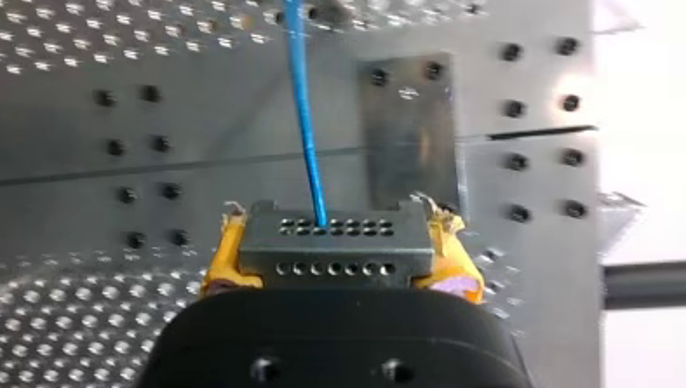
**Question:** What's the distance to the grey connector seen at (x=333, y=246) from the camera position?
[A] 112 millimeters
[B] 237 millimeters
**Answer:** A

**Question:** Less than 200 millimeters from the camera: is that where the point at (x=618, y=315) is?
[A] No
[B] Yes
**Answer:** A

**Question:** Tell me if the point at (x=63, y=256) is nearer to the camera than 500 millimeters.
[A] No
[B] Yes
**Answer:** B

**Question:** Does the point at (x=657, y=181) sit beyond the 800 millimeters mark from the camera?
[A] No
[B] Yes
**Answer:** A

**Question:** How far into the scene is the point at (x=502, y=153), counting from the camera?
[A] 37 millimeters
[B] 76 millimeters
[C] 156 millimeters
[D] 321 millimeters
**Answer:** D

